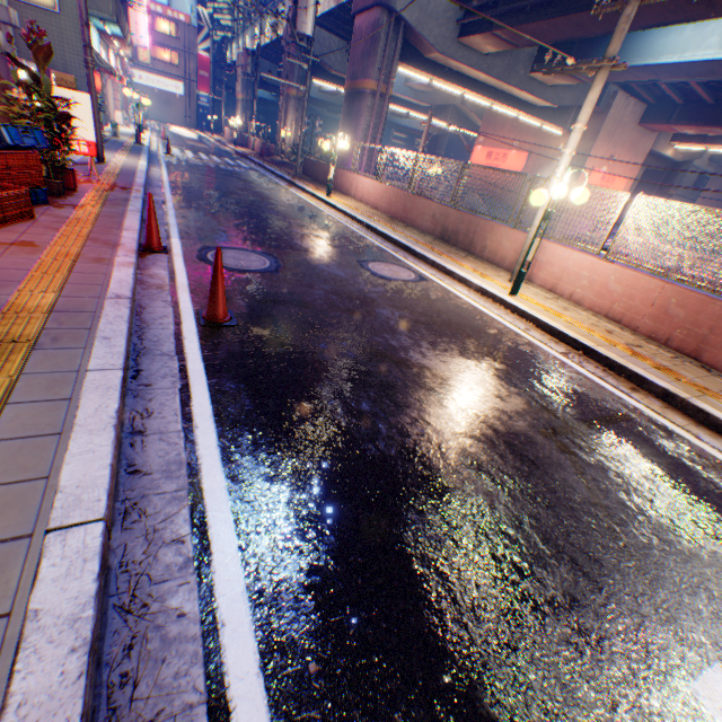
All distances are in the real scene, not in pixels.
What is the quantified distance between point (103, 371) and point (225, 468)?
4.07 ft

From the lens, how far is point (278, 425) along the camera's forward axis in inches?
116

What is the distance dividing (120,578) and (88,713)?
558mm

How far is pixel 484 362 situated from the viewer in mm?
4852

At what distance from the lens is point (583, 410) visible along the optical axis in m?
4.30

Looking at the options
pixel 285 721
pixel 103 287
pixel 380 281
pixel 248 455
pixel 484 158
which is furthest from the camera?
pixel 484 158

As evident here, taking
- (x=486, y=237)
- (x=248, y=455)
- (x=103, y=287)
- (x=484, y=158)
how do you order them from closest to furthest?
1. (x=248, y=455)
2. (x=103, y=287)
3. (x=486, y=237)
4. (x=484, y=158)

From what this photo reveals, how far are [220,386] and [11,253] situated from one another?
3266 millimetres

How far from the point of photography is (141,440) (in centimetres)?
249

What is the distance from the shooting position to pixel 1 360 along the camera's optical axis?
2.58 meters

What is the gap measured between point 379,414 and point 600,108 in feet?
103

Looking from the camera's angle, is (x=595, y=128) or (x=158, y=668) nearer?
(x=158, y=668)

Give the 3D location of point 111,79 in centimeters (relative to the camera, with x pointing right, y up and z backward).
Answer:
(-1523, 1715, -2200)

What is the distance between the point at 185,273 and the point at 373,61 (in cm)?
1860

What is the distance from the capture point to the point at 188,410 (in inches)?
113

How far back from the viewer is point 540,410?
4.08m

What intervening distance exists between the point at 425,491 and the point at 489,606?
799 mm

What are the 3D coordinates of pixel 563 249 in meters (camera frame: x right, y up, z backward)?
(4.51, 2.47, -8.03)

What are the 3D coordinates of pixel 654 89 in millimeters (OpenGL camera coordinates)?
(18978, 17521, -23312)

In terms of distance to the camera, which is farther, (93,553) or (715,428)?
(715,428)

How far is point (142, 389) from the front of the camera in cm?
294

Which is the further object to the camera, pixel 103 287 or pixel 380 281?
pixel 380 281

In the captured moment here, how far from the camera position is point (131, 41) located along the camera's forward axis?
2295 cm
